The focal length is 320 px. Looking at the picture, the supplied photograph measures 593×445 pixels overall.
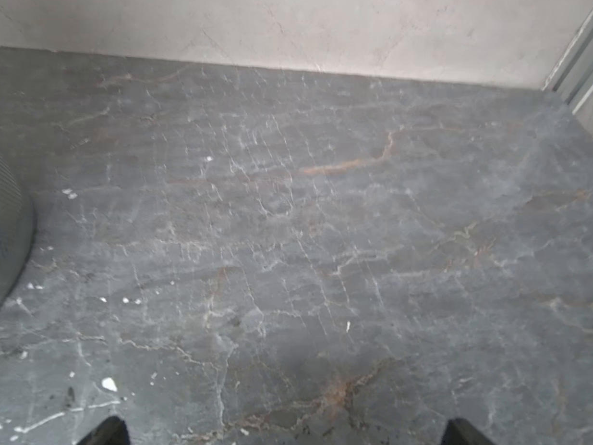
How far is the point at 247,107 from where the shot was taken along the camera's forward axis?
33.6 cm

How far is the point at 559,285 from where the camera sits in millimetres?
224

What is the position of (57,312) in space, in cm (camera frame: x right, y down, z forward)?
(-14.2, 5.1, 18.5)

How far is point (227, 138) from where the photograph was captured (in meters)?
0.302

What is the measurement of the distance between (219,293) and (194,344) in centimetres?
3.4

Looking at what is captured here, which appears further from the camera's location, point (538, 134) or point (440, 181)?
point (538, 134)

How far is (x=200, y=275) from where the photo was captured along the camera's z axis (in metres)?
0.208

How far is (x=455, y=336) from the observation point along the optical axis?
19.4 cm

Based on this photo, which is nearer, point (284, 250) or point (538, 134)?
point (284, 250)

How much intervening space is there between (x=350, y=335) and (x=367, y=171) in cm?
14.4

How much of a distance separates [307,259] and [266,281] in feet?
0.107

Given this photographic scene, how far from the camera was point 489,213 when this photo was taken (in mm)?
263

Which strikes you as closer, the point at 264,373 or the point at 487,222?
the point at 264,373

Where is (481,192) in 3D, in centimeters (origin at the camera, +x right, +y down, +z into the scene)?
(15.6, -2.2, 27.8)

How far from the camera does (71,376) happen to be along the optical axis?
163mm

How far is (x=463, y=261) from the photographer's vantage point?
23.1 cm

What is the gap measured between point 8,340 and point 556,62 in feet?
1.915

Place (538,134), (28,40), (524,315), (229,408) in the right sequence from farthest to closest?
(28,40) → (538,134) → (524,315) → (229,408)

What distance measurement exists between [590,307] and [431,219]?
0.366ft

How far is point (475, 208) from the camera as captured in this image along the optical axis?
0.266 m

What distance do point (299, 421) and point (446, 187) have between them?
213 millimetres

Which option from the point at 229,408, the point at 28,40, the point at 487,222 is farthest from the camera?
the point at 28,40

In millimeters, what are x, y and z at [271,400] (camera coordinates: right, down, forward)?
(-13, 88, 163)
